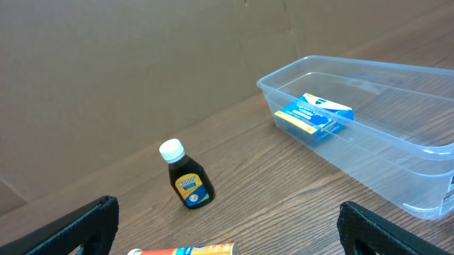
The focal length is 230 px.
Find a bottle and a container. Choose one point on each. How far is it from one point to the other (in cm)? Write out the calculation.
Bottle: at (191, 184), depth ~ 32.6 cm
Container: at (391, 148), depth ~ 20.6 cm
Offset across the image ~ 20.8 cm
Depth offset = 32.6 - 20.6 = 12.0 cm
Straight-line distance = sqrt(offset across the image**2 + depth offset**2) = sqrt(20.8**2 + 12.0**2) = 24.0 cm
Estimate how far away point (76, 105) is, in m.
0.523
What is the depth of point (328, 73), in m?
0.401
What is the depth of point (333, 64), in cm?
38.3
